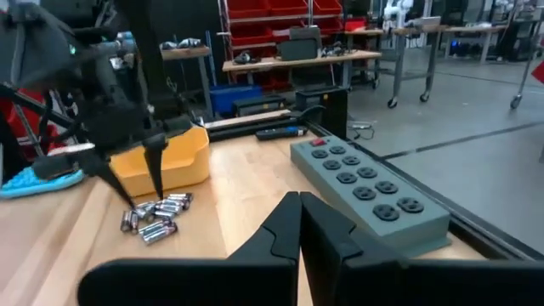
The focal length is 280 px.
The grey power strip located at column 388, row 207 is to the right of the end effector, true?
yes
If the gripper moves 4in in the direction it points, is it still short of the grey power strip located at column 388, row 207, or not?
yes
